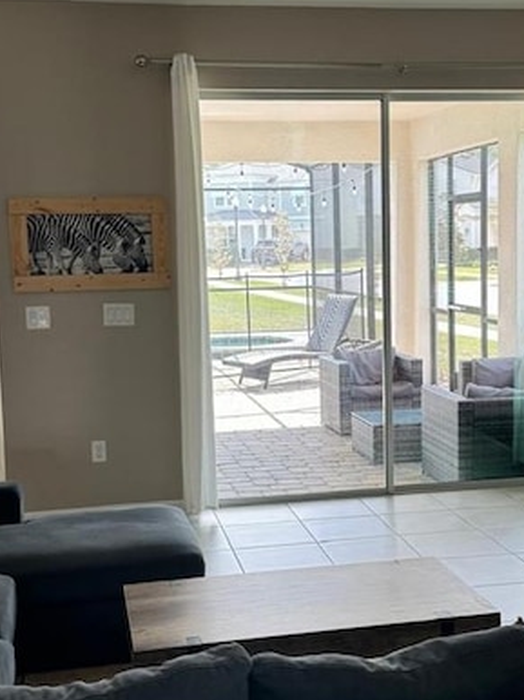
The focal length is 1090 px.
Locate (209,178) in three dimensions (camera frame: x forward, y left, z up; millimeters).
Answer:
(6188, 290, 957)

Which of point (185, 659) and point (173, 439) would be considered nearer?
point (185, 659)

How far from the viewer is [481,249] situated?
6.51m

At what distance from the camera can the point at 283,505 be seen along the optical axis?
20.8 ft

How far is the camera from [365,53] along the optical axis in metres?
6.18

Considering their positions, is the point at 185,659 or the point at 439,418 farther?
the point at 439,418

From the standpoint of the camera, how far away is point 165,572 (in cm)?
388

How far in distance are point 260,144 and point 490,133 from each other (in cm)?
139

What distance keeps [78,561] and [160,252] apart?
257 centimetres

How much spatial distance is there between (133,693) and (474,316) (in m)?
4.97

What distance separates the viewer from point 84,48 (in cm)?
592

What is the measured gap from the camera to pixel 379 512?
613cm

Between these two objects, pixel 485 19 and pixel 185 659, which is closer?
pixel 185 659

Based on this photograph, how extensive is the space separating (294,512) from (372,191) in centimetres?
191

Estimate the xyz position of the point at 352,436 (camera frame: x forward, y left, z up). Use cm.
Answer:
(665, -56, -53)

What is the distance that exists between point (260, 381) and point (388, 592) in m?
2.98

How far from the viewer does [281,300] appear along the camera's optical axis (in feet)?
20.8

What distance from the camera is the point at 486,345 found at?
661 cm

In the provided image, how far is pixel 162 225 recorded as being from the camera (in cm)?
607

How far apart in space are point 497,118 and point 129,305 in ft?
7.98

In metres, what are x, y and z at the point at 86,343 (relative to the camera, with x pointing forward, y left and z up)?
(6.07, 0.96, 0.03)
